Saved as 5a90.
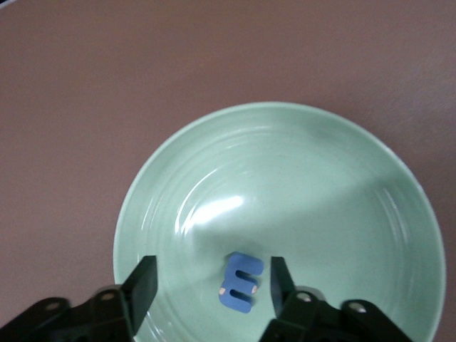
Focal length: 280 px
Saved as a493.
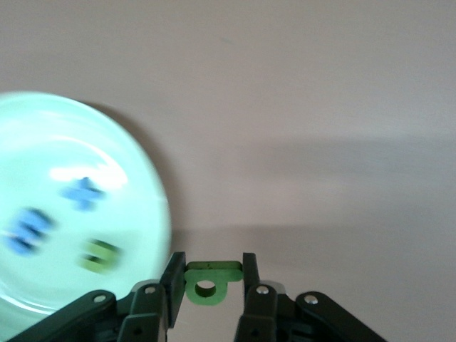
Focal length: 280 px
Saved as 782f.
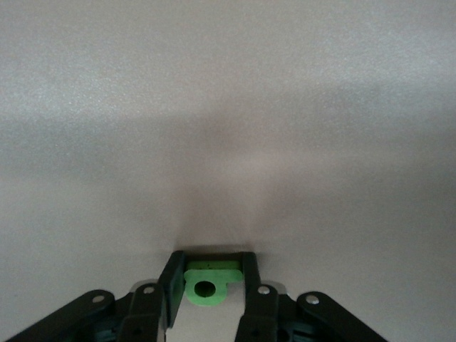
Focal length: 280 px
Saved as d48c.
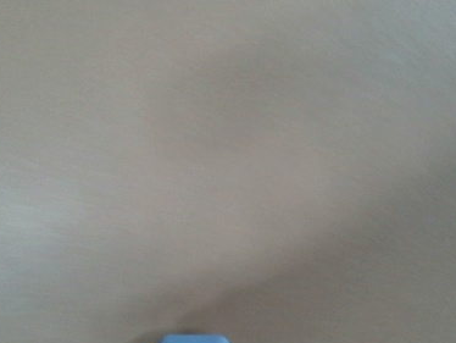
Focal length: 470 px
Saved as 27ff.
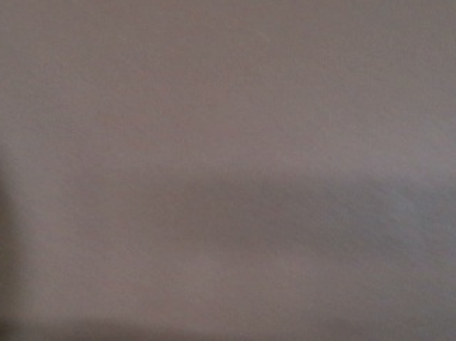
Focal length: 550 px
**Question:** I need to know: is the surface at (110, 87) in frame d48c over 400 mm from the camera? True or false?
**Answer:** False

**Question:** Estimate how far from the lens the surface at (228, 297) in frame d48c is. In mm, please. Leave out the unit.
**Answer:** 172

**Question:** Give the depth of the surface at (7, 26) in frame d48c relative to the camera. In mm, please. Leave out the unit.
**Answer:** 167

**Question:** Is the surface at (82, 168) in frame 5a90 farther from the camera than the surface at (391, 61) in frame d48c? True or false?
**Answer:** True

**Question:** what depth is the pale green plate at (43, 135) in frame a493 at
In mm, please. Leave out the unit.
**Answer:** 223

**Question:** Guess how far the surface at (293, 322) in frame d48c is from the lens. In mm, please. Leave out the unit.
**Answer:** 173

